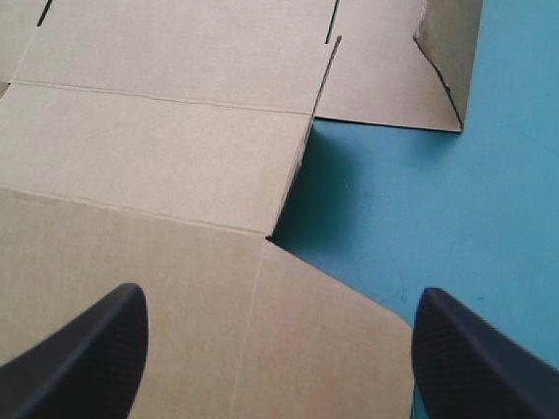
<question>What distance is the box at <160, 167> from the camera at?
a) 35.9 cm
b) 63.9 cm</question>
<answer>a</answer>
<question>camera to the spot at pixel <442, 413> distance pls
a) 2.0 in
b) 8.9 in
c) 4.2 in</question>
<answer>c</answer>
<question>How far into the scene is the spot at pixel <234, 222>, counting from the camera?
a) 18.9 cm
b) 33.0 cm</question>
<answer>b</answer>
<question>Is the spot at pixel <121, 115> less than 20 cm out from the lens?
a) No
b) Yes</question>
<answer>a</answer>
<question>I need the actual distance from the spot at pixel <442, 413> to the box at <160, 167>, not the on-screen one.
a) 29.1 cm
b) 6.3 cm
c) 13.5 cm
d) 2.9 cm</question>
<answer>a</answer>
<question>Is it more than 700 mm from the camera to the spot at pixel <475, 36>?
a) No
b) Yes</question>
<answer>a</answer>
